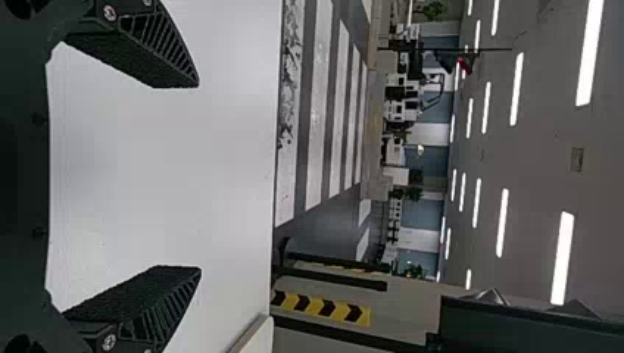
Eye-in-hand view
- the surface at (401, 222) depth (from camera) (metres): 12.71
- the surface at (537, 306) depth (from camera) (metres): 2.46
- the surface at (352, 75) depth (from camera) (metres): 4.90
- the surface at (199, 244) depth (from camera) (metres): 0.39
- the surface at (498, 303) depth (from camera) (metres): 1.42
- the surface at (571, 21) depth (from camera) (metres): 3.84
